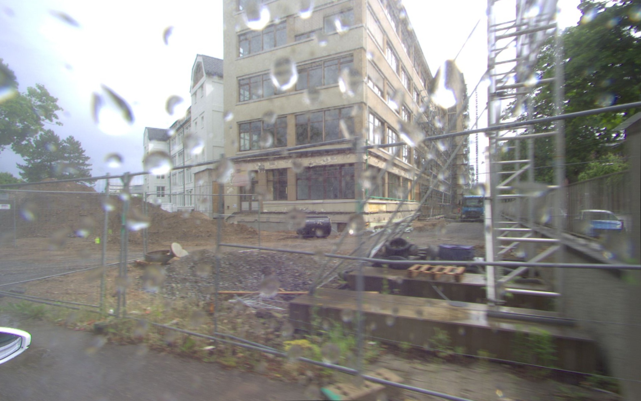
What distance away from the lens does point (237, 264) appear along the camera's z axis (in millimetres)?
7115

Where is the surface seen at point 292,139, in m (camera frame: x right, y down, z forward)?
(-2.29, -5.25, 26.51)

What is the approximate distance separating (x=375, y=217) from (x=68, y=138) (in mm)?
75250

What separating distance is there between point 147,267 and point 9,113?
16092mm

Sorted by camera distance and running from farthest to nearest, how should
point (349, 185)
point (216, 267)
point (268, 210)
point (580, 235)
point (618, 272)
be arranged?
point (349, 185) > point (268, 210) > point (216, 267) > point (580, 235) > point (618, 272)

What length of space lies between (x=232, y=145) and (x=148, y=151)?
60.7m

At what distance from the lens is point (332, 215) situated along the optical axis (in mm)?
24965

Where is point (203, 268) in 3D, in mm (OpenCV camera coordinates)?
(-2609, 1320, 7294)

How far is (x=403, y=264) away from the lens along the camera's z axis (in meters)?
6.07

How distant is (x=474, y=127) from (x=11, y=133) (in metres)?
22.0

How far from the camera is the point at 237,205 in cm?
2903

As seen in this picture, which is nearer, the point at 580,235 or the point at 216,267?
the point at 580,235

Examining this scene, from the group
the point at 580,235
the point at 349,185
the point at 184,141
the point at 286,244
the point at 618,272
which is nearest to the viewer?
the point at 618,272

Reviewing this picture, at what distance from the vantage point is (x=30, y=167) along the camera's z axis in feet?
220

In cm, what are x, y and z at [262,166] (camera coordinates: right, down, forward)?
(-499, -323, 2785)

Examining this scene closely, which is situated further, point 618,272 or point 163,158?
point 163,158

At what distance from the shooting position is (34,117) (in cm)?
1811

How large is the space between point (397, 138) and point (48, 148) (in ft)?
239

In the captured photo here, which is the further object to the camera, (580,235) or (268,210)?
(268,210)

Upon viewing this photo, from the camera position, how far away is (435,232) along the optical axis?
22.5 meters

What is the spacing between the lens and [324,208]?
989 inches

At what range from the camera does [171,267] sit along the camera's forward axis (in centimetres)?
741

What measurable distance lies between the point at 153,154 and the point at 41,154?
20.6m
